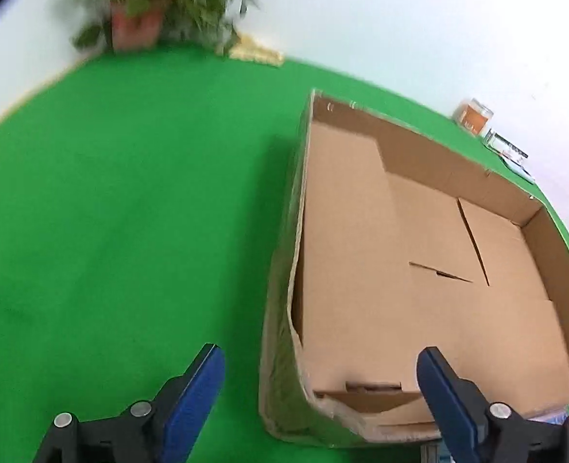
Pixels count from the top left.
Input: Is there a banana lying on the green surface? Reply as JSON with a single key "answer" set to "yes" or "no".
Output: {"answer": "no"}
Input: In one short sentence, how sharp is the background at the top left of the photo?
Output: The background at the top left is blurry and out of focus.
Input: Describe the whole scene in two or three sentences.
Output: An open, empty-looking brown cardboard box sits on a bright green surface, with black gripper parts showing at the bottom of the view. A potted plant is partly visible at the top left, and a few small items lie near the far edge at the top right. The background beyond the green surface is pale.
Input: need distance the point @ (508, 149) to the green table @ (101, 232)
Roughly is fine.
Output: 106 centimeters
